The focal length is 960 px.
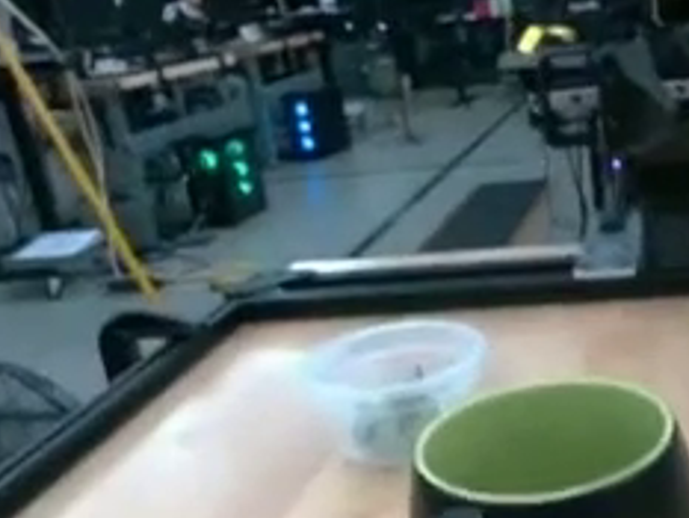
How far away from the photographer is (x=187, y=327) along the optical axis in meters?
0.78

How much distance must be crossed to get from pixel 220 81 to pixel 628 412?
182.78 inches

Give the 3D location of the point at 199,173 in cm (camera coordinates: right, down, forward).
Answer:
(-56.7, -34.5, 434.9)

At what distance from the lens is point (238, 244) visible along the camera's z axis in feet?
13.14

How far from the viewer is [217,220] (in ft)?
14.43

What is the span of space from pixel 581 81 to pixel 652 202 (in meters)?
0.22

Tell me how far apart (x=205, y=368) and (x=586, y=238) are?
1.082 ft

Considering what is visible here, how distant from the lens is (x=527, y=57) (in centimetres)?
55.4

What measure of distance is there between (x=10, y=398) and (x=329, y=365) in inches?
53.24

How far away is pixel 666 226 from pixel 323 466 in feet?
1.14

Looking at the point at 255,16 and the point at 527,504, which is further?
the point at 255,16

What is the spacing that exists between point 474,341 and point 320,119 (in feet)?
15.23

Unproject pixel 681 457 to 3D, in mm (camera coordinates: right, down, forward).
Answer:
(105, 62, 286)

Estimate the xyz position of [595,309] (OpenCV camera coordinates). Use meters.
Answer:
(0.192, 0.037, 0.722)

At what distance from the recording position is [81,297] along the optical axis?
12.520 ft

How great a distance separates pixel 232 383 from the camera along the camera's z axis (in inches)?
27.84

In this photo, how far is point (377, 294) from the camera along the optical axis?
0.81m

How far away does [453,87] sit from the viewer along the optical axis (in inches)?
205.29

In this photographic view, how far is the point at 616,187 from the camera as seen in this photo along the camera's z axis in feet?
2.46
